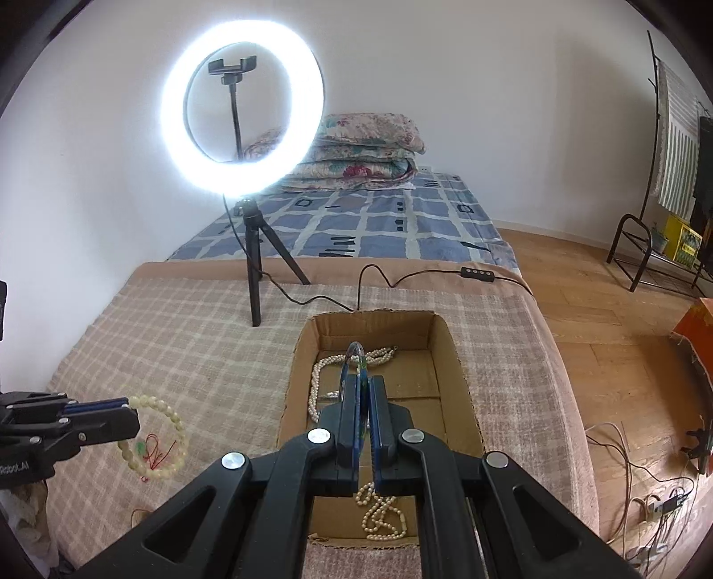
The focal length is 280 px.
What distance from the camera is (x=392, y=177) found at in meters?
1.006

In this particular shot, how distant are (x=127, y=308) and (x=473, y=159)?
5.476 ft

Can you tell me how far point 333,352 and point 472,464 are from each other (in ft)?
1.011

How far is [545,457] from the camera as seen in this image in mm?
222

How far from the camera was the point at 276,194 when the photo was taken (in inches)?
42.26

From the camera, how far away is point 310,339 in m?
0.341

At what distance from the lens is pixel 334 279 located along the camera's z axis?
0.517m

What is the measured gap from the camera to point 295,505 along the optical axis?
49 mm

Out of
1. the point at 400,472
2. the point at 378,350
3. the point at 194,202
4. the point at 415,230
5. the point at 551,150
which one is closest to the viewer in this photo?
the point at 400,472

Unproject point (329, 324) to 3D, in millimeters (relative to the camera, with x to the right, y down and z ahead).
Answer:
(-38, 18, 353)

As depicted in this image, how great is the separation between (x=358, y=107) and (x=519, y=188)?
104.3cm

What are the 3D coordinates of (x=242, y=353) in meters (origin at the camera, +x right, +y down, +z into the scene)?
(-0.173, 0.065, 0.379)

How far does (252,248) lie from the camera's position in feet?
1.330

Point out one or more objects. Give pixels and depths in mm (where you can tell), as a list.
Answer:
- black tripod (256, 250): 412 mm
- glowing ring light (243, 107)
- long pearl necklace (314, 382)
- smaller pearl strand (383, 512)

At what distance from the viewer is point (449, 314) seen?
42.5cm

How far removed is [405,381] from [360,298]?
0.604ft

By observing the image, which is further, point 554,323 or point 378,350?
point 554,323

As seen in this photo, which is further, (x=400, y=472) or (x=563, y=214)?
(x=563, y=214)
